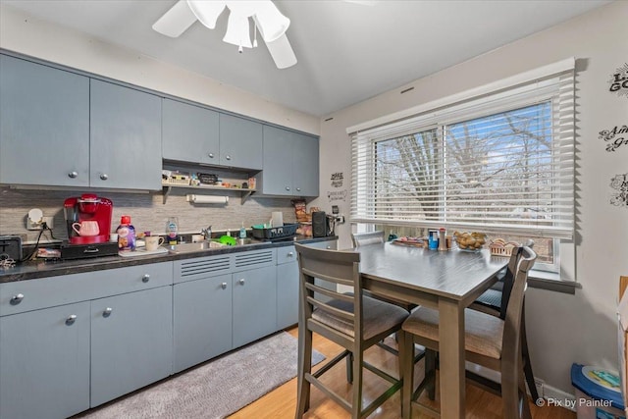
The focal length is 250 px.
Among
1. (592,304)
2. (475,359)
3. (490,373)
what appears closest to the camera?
(475,359)

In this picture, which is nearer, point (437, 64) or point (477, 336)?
point (477, 336)

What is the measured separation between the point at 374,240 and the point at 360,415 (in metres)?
1.24

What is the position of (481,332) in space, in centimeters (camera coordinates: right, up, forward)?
(80, -59, 121)

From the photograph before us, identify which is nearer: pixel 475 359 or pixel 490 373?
pixel 475 359

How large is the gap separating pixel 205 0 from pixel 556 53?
2.16m

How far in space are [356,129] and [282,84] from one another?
932mm

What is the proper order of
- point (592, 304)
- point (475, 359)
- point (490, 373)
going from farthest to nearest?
1. point (490, 373)
2. point (592, 304)
3. point (475, 359)

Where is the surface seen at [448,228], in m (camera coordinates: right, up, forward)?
(1.16, -0.16, 2.16)

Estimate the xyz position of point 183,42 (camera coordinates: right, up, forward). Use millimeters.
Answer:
(-960, 1232, 1860)

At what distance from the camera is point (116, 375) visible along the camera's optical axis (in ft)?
5.26

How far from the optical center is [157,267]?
1760 mm

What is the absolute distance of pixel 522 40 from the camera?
1.79 m

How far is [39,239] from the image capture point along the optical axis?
1763 millimetres

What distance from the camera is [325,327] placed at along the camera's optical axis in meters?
1.35

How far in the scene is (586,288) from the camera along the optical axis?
1.54 m

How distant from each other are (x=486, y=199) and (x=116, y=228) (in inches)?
117

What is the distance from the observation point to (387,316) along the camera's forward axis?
137 centimetres

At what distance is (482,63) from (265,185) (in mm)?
2215

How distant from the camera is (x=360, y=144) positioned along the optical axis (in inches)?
115

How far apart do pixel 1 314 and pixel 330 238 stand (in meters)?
2.48

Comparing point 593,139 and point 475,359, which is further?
point 593,139

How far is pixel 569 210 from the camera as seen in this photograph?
159cm
